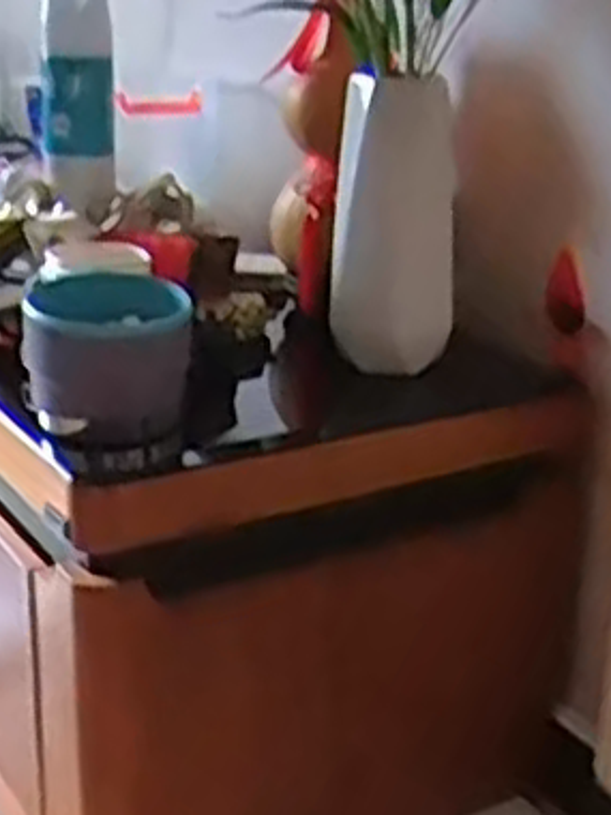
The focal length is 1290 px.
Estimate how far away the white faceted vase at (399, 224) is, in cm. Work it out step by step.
Edge pixels: (397, 77), (389, 374)
Actual span ~ 23.9 cm
Apparent span = sqrt((397 - 389)**2 + (374 - 77)**2) = 297 px
Depth = focal length * actual span / apparent span = 1290 * 23.9 / 297 = 103.8 cm
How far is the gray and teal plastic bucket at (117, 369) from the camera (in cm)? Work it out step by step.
Edge pixels: (108, 272), (108, 446)
Actual span ~ 12.8 cm
Apparent span = 446 - 272 = 174 px
Depth = focal length * actual span / apparent span = 1290 * 12.8 / 174 = 94.9 cm
